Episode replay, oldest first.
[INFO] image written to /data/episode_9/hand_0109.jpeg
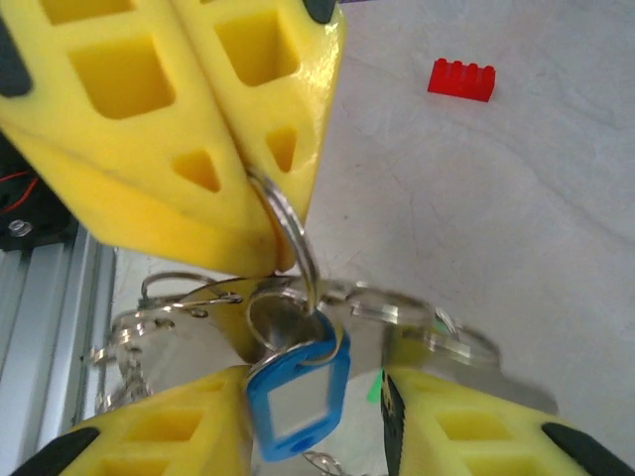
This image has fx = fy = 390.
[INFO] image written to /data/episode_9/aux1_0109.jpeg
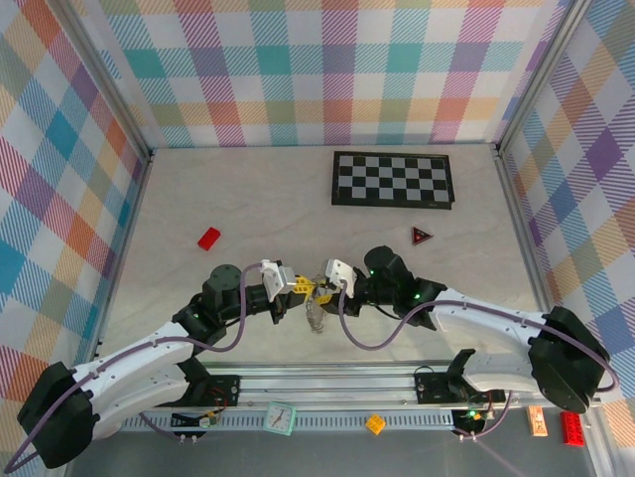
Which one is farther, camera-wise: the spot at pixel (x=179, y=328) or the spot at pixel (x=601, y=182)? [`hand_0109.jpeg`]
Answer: The spot at pixel (x=601, y=182)
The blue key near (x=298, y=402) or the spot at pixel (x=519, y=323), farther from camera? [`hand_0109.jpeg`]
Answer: The spot at pixel (x=519, y=323)
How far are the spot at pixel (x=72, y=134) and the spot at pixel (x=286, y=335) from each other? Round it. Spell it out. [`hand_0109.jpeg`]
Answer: Two inches
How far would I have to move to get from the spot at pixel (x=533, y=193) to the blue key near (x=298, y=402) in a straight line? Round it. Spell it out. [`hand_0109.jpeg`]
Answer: Twelve inches
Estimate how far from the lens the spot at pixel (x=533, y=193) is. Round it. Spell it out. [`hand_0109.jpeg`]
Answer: Thirteen inches
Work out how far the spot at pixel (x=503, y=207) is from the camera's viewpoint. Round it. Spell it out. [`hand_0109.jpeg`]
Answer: Twelve inches
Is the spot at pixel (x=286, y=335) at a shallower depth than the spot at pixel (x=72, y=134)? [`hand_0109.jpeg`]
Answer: No
